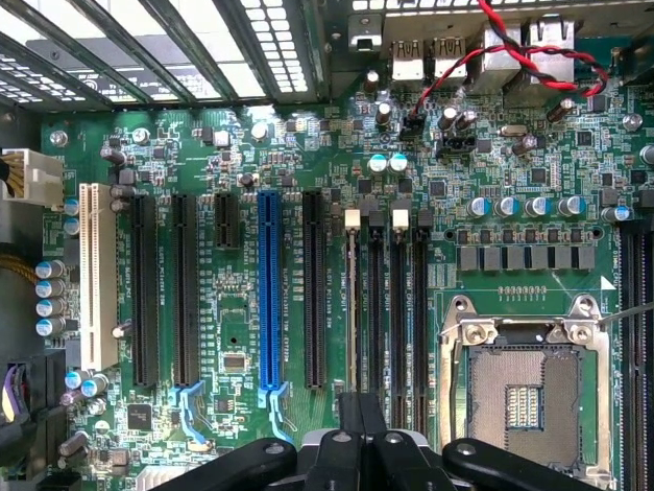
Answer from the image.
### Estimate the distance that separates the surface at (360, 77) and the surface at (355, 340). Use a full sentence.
The distance separating the surface at (360, 77) and the surface at (355, 340) is roughly 12.3 cm.

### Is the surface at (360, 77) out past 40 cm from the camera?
no

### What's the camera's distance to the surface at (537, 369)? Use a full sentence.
The distance between the lens and the surface at (537, 369) is 18.6 cm.

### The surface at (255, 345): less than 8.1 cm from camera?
no

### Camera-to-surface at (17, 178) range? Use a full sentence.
Judging by eye, the surface at (17, 178) is 17.7 cm from the camera.

